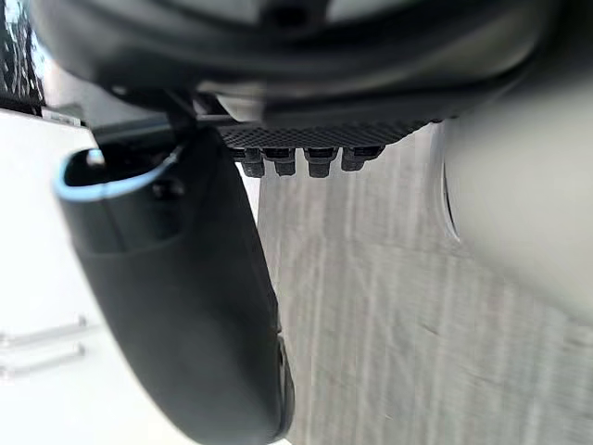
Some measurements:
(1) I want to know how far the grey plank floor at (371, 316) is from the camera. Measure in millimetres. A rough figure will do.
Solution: 715 mm.
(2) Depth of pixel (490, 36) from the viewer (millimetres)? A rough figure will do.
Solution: 47 mm.
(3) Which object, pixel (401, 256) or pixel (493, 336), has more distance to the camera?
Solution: Pixel (401, 256).
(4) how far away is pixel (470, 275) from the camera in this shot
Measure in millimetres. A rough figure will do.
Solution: 578 mm.
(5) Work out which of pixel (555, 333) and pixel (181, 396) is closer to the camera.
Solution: Pixel (181, 396).
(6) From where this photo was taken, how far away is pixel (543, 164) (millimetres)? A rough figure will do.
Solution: 88 mm.
